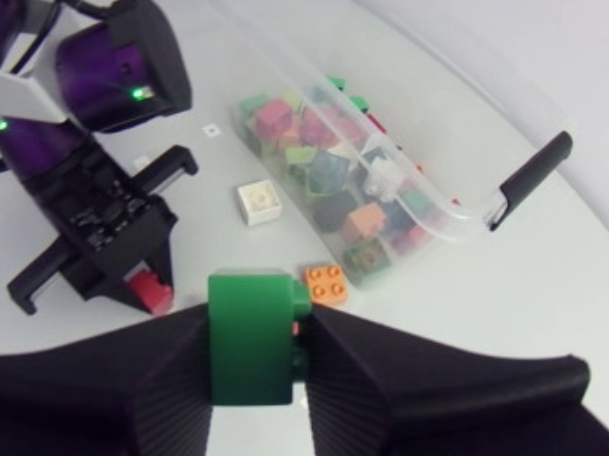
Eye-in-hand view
What's the depth of point (417, 46) in this frame?

About 34.2cm.

How far is point (608, 173) away from point (447, 145)?

Roughly 29.2cm in a straight line.

What's the range from the camera to point (384, 119)?

That's 42.0cm.

Point (371, 250) is less than 70cm from camera, true? Answer yes or no.

Yes

What distance is point (447, 145) from the camera at?

About 36.8cm from the camera.

Pick the farther one: point (179, 306) or point (347, 331).

Farther: point (179, 306)

